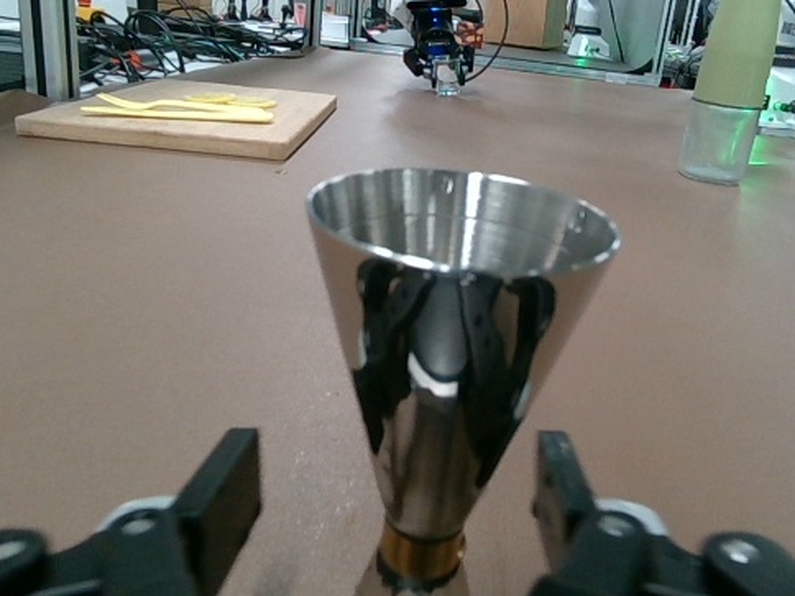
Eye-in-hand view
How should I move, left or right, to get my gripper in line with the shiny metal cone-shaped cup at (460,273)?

Right

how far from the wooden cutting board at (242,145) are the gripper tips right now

About 45 centimeters

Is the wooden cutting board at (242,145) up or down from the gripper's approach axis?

Up

